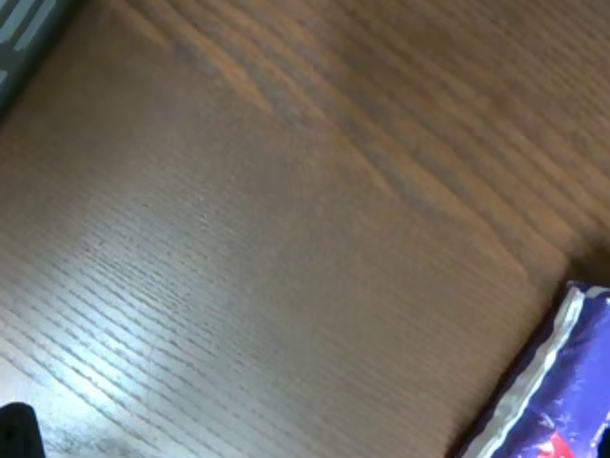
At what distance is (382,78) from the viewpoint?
30.1 cm

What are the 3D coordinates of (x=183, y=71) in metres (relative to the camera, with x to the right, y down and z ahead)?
(-0.061, -0.078, 0.294)

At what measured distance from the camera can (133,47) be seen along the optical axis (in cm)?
29.2

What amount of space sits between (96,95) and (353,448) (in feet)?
0.746

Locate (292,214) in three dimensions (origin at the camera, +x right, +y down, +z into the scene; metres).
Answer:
(-0.007, -0.007, 0.304)

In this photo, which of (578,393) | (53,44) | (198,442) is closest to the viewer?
(578,393)

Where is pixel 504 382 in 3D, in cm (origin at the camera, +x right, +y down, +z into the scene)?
(10.9, 8.4, 31.9)

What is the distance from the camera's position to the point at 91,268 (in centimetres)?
30.0

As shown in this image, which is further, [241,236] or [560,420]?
[241,236]

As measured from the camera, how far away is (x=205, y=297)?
30.5 cm

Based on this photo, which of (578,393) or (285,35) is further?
(285,35)

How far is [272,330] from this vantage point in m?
0.309

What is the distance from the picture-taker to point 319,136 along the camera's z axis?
301 mm

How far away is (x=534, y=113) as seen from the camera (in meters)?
0.307

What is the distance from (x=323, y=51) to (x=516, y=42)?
0.332 ft

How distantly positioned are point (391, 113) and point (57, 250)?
184 mm

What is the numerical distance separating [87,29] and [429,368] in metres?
0.247

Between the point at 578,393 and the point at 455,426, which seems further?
the point at 455,426

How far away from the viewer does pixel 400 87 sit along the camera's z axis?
0.302 metres

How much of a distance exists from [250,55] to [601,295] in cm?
20.8

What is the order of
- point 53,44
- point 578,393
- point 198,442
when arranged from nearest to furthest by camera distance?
1. point 578,393
2. point 53,44
3. point 198,442

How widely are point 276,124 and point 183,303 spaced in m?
0.103

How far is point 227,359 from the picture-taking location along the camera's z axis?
0.308m
